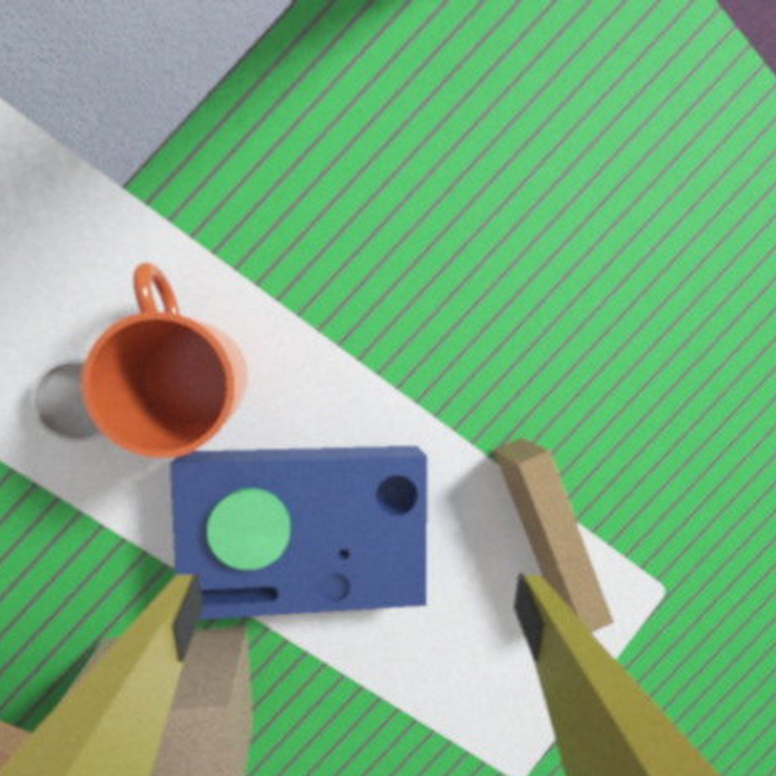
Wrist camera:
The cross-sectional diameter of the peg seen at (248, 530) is 5.4 cm.
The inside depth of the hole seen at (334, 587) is 0.5 cm.
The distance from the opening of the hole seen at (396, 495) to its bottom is 2.4 cm.
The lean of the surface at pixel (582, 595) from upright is 90°.
